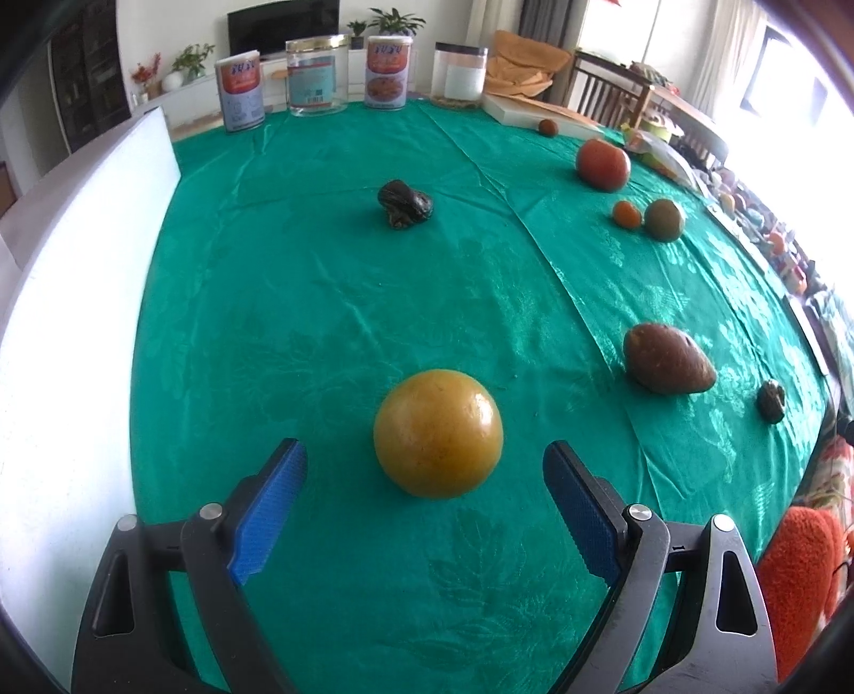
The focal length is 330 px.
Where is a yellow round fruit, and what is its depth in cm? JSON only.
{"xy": [438, 433], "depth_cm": 10.0}
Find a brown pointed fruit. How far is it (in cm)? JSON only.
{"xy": [667, 361], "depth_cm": 14.3}
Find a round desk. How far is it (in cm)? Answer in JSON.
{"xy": [331, 299], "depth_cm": 18.1}
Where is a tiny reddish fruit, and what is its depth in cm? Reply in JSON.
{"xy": [547, 127], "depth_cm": 38.0}
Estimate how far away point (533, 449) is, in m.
0.145
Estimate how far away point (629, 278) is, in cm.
22.5
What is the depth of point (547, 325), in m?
0.187
